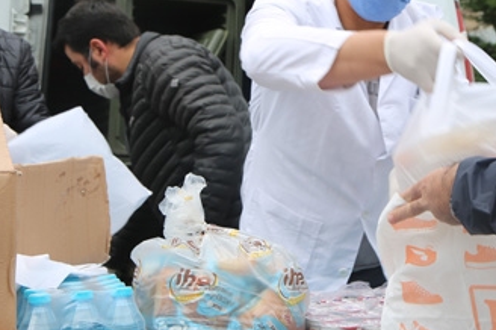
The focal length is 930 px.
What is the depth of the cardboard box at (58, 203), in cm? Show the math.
Edge pixels: (70, 158), (70, 264)
True span ≈ 23.0 cm
Span in pixels = 264 − 158 = 106 px
Distance = focal length × true span ÷ span in pixels = 930 × 23.0 ÷ 106 = 201.8 cm
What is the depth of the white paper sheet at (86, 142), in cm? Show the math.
Edge pixels: (36, 123), (121, 228)
True span ≈ 30.9 cm
Span in pixels = √((121 − 36)² + (228 − 123)²) = 135 px
Distance = focal length × true span ÷ span in pixels = 930 × 30.9 ÷ 135 = 212.9 cm
